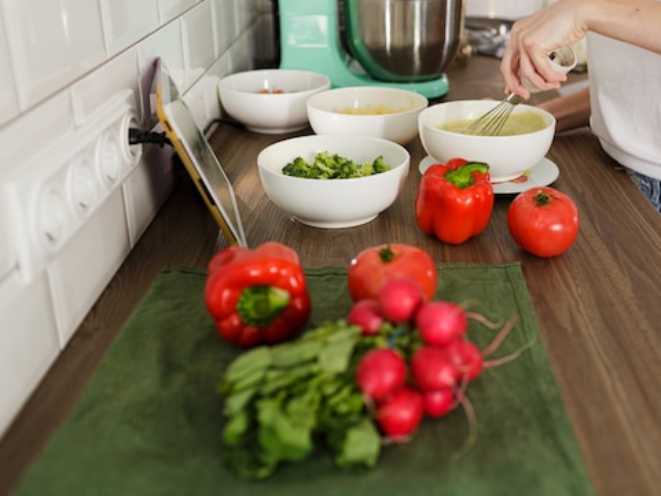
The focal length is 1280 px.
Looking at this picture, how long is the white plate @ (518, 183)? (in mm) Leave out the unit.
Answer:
159
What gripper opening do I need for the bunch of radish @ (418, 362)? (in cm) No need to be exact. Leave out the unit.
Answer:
12
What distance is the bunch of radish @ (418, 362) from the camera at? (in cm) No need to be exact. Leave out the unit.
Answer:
100
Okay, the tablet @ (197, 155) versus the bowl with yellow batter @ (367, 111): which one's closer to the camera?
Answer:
tablet
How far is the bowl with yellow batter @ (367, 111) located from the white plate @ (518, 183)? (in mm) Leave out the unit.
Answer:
260
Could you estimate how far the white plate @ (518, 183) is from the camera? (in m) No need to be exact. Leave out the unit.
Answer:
1.45
